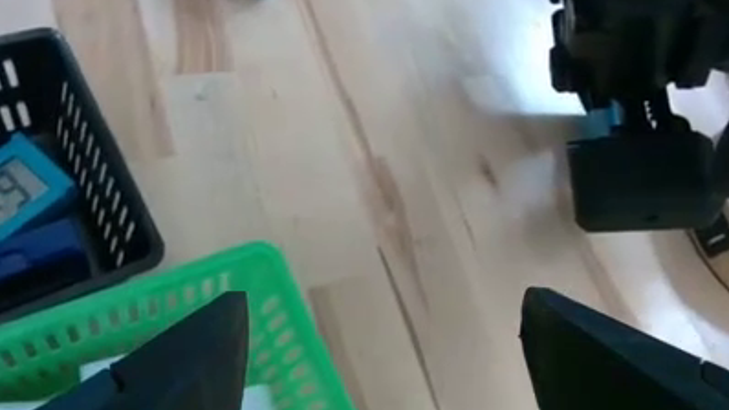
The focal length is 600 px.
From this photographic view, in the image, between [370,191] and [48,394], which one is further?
[370,191]

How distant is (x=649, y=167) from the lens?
0.277m

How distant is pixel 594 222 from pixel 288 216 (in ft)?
0.475

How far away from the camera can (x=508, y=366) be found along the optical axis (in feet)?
0.975

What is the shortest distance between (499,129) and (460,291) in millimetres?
114

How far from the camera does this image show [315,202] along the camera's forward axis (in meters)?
0.304

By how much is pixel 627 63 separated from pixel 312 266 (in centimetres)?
17.4

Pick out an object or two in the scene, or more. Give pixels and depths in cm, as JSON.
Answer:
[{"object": "green tray", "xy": [107, 335], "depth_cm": 21.1}]

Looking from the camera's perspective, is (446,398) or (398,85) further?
(398,85)

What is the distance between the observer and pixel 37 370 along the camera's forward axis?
0.674 feet

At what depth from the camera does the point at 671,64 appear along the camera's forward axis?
11.25 inches

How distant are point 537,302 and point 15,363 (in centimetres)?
17.6

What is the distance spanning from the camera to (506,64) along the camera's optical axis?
0.399m

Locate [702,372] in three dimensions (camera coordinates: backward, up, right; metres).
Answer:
(-0.073, -0.020, 0.041)

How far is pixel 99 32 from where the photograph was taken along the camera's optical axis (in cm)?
30.7

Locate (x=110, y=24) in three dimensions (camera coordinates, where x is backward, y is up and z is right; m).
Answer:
(-0.312, 0.095, -0.134)

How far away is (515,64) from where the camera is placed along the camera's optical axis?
15.82 inches

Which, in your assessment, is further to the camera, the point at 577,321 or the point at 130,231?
the point at 130,231
